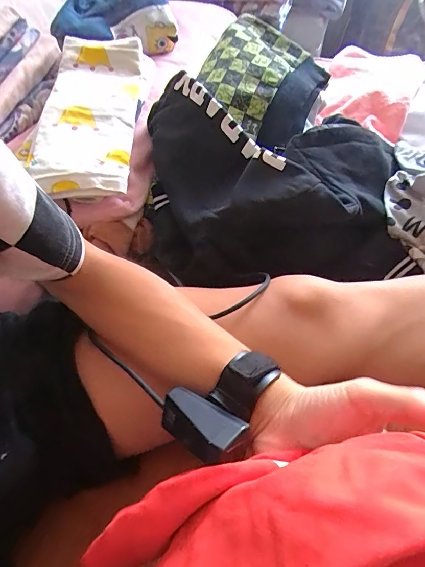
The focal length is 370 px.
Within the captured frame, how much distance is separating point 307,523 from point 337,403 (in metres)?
0.09

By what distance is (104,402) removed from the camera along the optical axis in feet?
1.17

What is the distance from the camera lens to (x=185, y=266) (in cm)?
49.7

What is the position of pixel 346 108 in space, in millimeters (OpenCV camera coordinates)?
(256, -335, 709)

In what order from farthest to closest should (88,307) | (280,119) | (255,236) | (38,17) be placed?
(38,17) → (280,119) → (255,236) → (88,307)

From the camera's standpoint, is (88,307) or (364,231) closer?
(88,307)

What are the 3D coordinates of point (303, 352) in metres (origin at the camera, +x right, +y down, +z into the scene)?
(0.090, 0.068, 0.366)

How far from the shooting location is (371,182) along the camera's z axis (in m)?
0.51

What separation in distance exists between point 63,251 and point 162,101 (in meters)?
0.33

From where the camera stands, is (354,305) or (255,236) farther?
(255,236)

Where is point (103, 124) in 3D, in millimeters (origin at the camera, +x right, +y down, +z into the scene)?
(-154, -224, 523)

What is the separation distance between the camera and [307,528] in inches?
6.18

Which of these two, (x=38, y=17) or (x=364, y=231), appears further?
(x=38, y=17)

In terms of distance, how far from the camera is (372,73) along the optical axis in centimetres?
76.2

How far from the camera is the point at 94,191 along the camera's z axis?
47.1 centimetres

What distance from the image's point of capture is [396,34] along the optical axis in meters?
1.63

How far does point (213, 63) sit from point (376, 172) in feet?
0.94

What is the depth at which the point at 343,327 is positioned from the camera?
1.226 feet

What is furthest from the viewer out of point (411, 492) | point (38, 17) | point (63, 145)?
point (38, 17)

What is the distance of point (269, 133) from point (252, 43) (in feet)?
0.44

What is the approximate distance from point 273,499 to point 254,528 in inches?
0.65

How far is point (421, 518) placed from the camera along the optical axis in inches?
5.17

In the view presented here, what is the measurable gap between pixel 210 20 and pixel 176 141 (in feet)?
1.66
